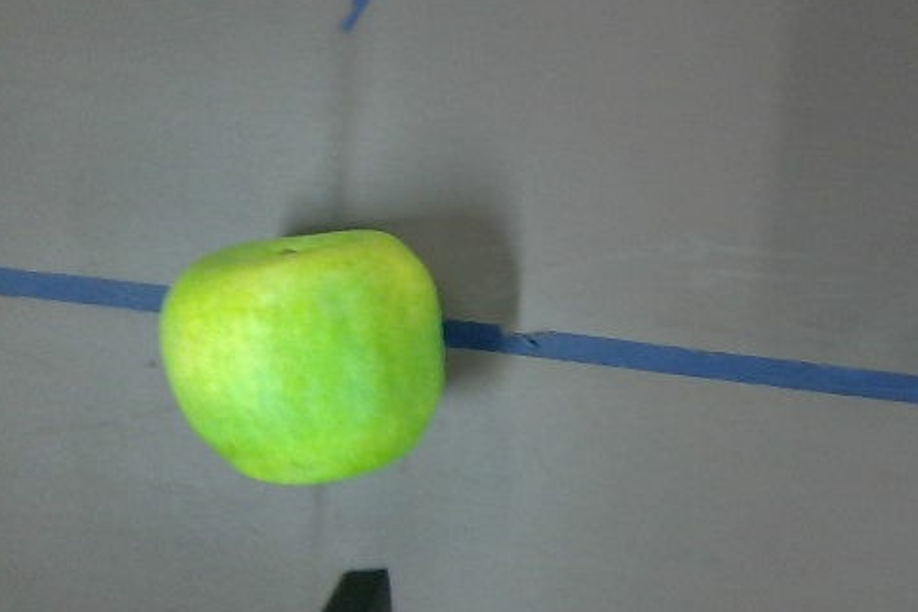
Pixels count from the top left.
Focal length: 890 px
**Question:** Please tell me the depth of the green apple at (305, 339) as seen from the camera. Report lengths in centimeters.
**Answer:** It's roughly 25.2 centimeters from the lens.

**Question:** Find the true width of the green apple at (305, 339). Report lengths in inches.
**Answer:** I'd put it at 3.1 inches.

